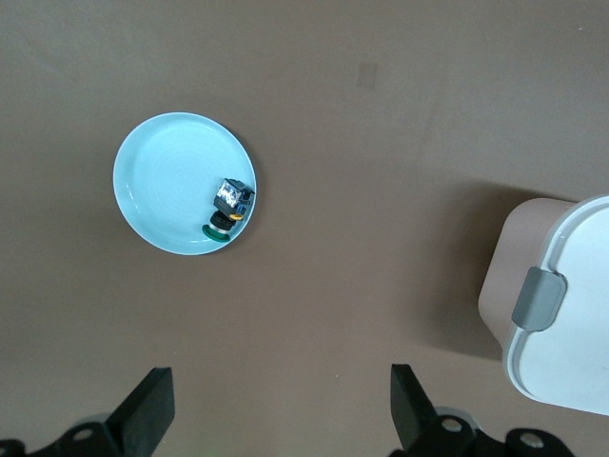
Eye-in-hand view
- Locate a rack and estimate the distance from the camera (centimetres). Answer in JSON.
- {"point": null, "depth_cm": null}
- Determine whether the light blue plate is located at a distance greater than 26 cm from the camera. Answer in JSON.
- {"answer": true}
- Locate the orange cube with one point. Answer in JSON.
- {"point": null}
